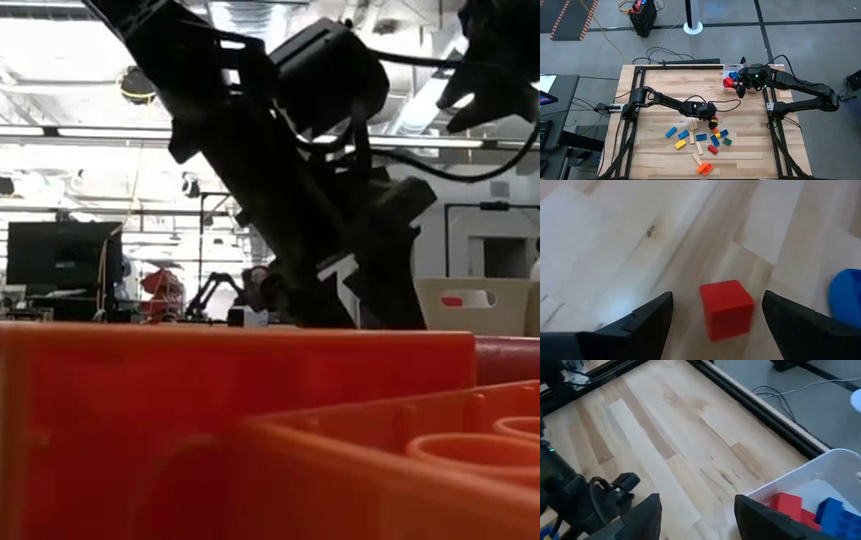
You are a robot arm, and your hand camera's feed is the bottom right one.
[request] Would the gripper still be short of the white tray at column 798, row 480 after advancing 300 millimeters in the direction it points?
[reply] No
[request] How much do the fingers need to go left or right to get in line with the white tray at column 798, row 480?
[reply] For the white tray at column 798, row 480: 177 millimeters right.
